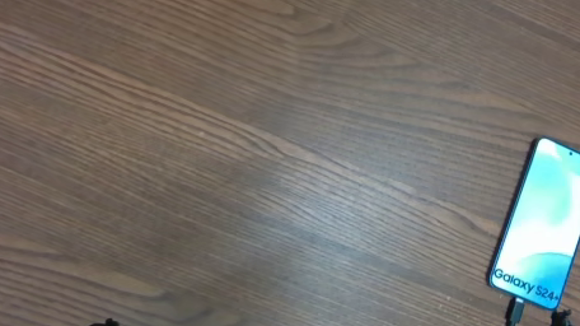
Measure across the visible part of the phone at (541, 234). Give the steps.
Physical size ≈ 15.5 cm
Endpoints: (521, 297), (571, 149)
Size in pixels = √((571 − 521)² + (297 − 149)²) = 156 px
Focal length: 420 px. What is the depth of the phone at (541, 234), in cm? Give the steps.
Depth = focal length × physical size ÷ size in pixels = 420 × 15.5 ÷ 156 = 41.7 cm
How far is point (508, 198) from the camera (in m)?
0.404
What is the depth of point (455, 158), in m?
0.400
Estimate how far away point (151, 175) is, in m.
0.360
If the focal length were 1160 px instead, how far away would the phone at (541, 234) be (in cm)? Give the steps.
Depth = focal length × physical size ÷ size in pixels = 1160 × 15.5 ÷ 156 = 115.3 cm
